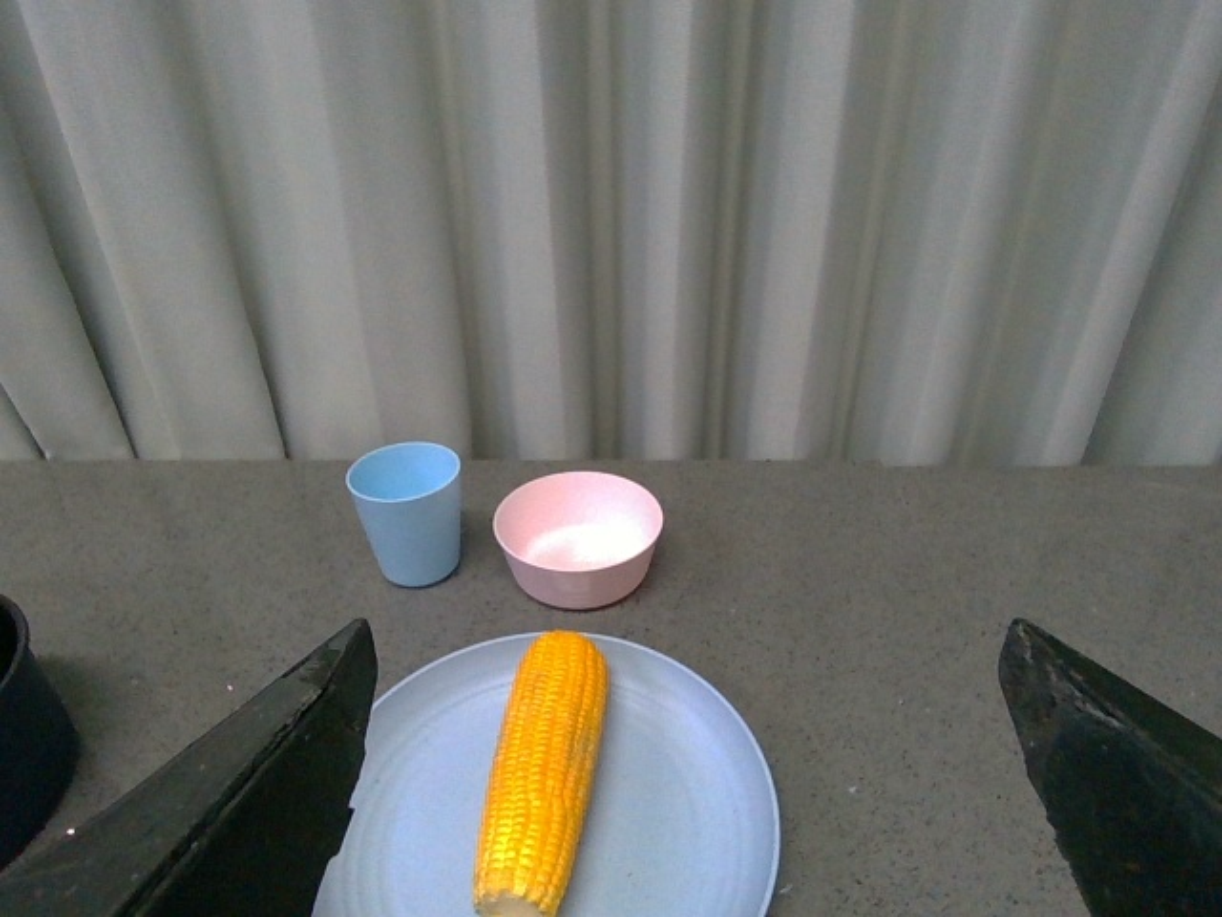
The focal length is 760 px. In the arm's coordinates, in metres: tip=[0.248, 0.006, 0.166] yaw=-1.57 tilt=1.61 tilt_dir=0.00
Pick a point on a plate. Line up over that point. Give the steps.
Plate: at (680, 841)
Spot straight below the gripper: below the image
Error right in the image ≈ 0.018 m
Error up in the image ≈ 0.162 m
Image right, in the arm's axes = (cos(yaw), sin(yaw)) = (cos(-1.57), sin(-1.57)) = (0.001, -1.000)
Image up, in the arm's axes = (-sin(yaw), cos(yaw)) = (1.000, 0.001)
Move = error right × image right + error up × image up = 0.018 × (0.001, -1.000) + 0.162 × (1.000, 0.001) = (0.162, -0.018) m
Target = tip + move = (0.248, 0.006) + (0.162, -0.018) = (0.410, -0.012) m
Length of the move = √(0.162² + (-0.018)²) = 0.163 m
Lined up before moving (within 0.02 m)? 0.163 ≥ 0.02, so no
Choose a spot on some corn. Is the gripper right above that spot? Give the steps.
Corn: at (541, 782)
Spot straight below the gripper: below the image
Error right in the image ≈ -0.047 m
Error up in the image ≈ 0.163 m
Image right, in the arm's axes = (cos(yaw), sin(yaw)) = (cos(-1.57), sin(-1.57)) = (0.001, -1.000)
Image up, in the arm's axes = (-sin(yaw), cos(yaw)) = (1.000, 0.001)
Move = error right × image right + error up × image up = -0.047 × (0.001, -1.000) + 0.163 × (1.000, 0.001) = (0.163, 0.047) m
Target = tip + move = (0.248, 0.006) + (0.163, 0.047) = (0.411, 0.053) m
Length of the move = √(0.163² + 0.047²) = 0.170 m
Lined up (within 0.02 m)? 0.170 ≥ 0.02, so no
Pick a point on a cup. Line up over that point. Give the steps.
Cup: at (417, 549)
Spot straight below the gripper: below the image
Error right in the image ≈ -0.149 m
Error up in the image ≈ 0.359 m
Image right, in the arm's axes = (cos(yaw), sin(yaw)) = (cos(-1.57), sin(-1.57)) = (0.001, -1.000)
Image up, in the arm's axes = (-sin(yaw), cos(yaw)) = (1.000, 0.001)
Move = error right × image right + error up × image up = -0.149 × (0.001, -1.000) + 0.359 × (1.000, 0.001) = (0.359, 0.149) m
Target = tip + move = (0.248, 0.006) + (0.359, 0.149) = (0.607, 0.155) m
Length of the move = √(0.359² + 0.149²) = 0.389 m
Lined up before moving (within 0.02 m)? 0.389 ≥ 0.02, so no
